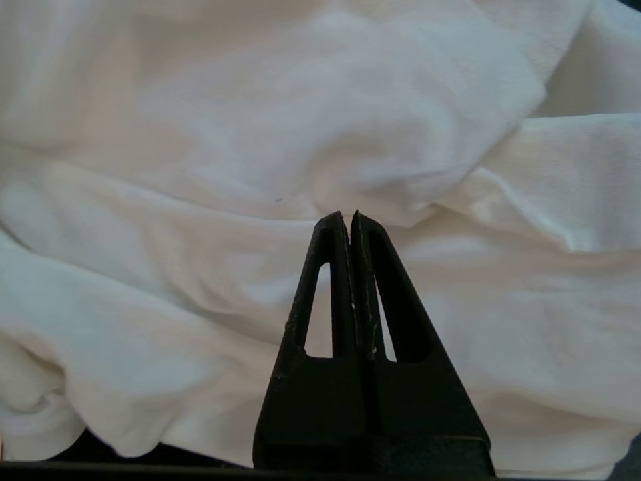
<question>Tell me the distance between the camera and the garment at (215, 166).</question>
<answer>About 15 cm.</answer>
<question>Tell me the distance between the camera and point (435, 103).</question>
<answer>About 13 cm.</answer>
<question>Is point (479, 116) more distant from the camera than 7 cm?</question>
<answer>Yes.</answer>
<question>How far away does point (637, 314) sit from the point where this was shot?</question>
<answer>About 14 cm.</answer>
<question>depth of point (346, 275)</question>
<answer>About 10 cm.</answer>
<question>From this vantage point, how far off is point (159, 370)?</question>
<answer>About 17 cm.</answer>
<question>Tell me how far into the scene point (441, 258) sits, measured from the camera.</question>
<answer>About 14 cm.</answer>
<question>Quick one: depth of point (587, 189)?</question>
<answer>About 13 cm.</answer>
